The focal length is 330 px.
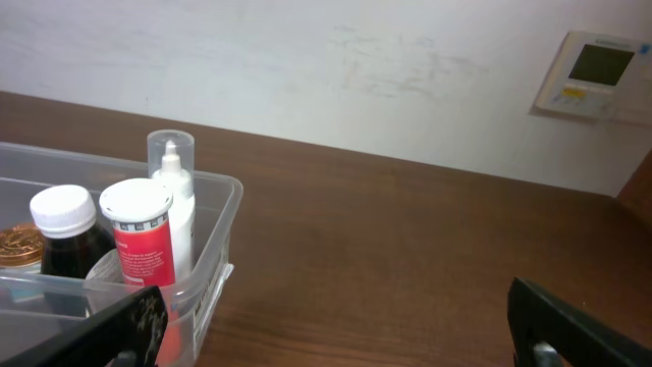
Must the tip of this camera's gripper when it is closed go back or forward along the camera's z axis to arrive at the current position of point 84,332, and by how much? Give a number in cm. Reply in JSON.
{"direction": "back", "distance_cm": 2.9}

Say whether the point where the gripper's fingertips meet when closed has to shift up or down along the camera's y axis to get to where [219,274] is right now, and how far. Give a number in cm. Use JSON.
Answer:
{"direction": "down", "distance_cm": 4.0}

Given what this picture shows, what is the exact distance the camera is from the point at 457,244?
42.4 centimetres

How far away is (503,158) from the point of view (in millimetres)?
627

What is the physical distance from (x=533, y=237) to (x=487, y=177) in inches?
7.07

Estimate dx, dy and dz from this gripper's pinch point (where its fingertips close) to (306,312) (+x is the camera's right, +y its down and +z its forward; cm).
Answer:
(-1.5, 8.1, 20.0)

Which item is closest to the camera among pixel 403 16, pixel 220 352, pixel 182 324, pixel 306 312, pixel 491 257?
pixel 182 324

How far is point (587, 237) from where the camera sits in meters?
0.495

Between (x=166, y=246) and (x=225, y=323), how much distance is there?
121 millimetres

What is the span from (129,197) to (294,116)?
46.7 centimetres

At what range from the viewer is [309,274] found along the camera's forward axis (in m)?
0.335

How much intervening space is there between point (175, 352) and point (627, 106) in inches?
29.54

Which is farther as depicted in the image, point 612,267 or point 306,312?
point 612,267

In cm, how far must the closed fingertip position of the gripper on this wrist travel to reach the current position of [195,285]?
11.2

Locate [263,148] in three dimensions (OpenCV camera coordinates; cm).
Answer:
(-10.4, -5.9, 57.9)

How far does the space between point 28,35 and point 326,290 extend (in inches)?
26.40

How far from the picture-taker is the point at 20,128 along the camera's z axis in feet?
1.639

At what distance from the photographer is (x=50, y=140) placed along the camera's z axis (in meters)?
0.487

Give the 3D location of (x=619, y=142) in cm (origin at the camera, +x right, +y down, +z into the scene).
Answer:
(54.3, -7.3, 59.9)

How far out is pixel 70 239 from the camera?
203 millimetres

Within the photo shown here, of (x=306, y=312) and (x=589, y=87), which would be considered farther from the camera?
(x=589, y=87)

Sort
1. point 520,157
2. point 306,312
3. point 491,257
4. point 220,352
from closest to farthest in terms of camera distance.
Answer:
point 220,352 < point 306,312 < point 491,257 < point 520,157

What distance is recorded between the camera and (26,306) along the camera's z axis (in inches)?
7.09

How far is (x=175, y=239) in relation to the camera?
220 mm

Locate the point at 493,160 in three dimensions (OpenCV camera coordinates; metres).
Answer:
(0.327, -0.042, 0.631)

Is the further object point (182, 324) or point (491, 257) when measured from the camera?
point (491, 257)

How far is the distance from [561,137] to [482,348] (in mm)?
488
